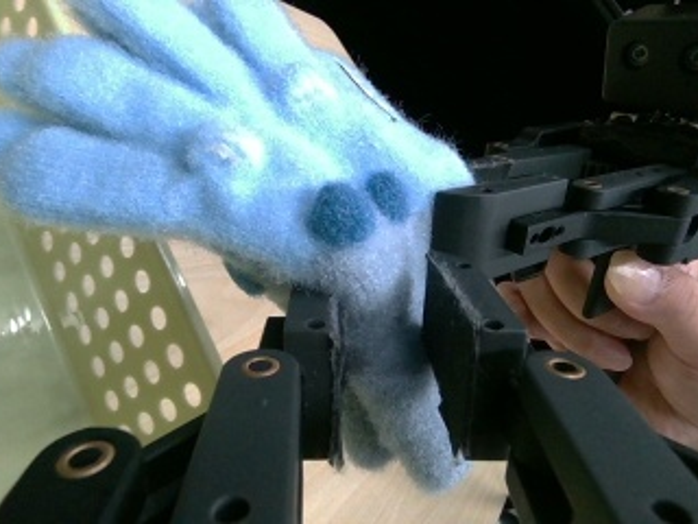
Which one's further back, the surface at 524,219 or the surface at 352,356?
the surface at 524,219
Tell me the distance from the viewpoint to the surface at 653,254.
13.3 centimetres
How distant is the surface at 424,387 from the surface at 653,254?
8.6 centimetres
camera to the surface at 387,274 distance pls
9.0 centimetres
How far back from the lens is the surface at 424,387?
9.3 centimetres
